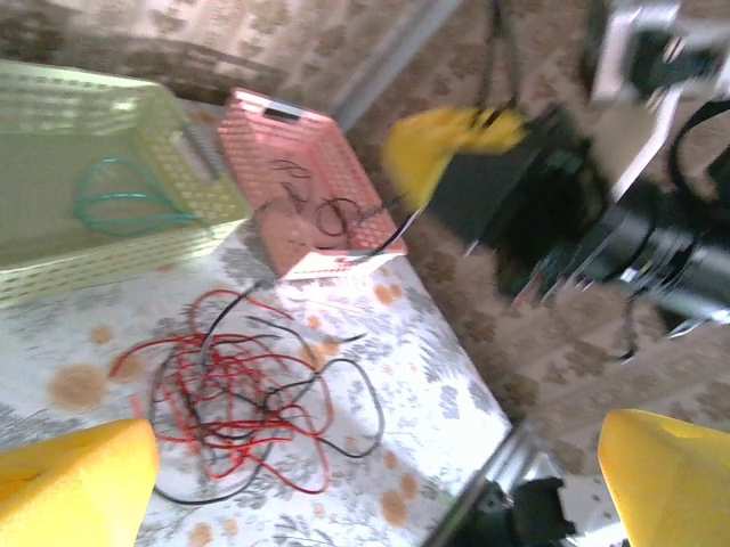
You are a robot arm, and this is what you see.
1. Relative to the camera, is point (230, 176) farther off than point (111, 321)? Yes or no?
Yes
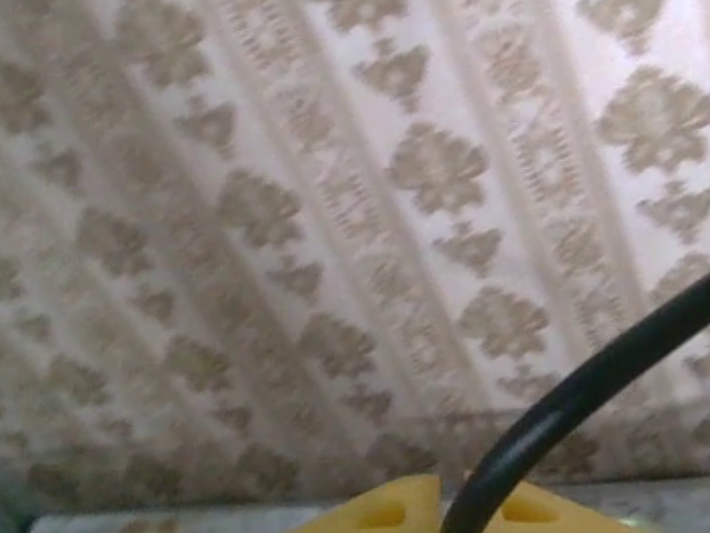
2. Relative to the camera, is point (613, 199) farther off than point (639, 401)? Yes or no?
No
